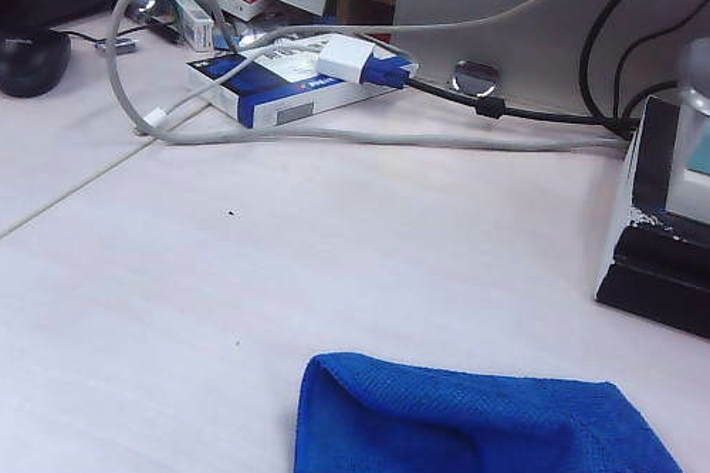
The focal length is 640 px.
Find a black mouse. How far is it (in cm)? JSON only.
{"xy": [26, 61], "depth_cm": 51.3}
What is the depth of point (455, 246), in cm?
41.2
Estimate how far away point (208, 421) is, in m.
0.287
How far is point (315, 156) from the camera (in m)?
0.488
